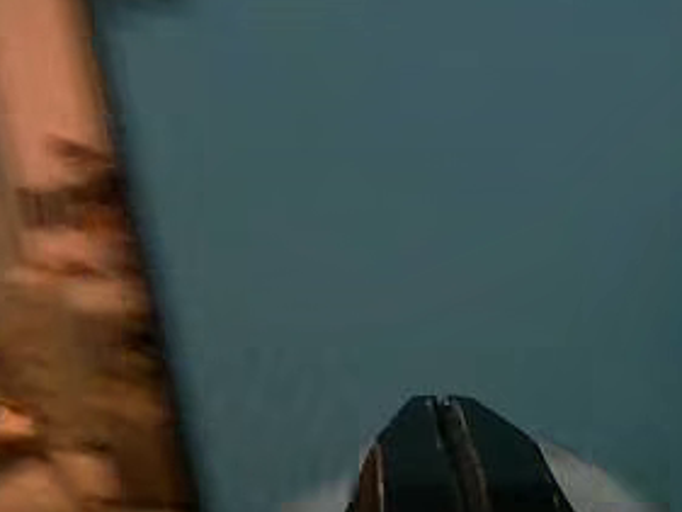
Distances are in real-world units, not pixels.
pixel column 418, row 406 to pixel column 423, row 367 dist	58.8cm.
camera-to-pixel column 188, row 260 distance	74.7cm.
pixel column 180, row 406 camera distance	76.0cm.
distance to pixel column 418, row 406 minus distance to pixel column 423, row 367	-58.3cm.
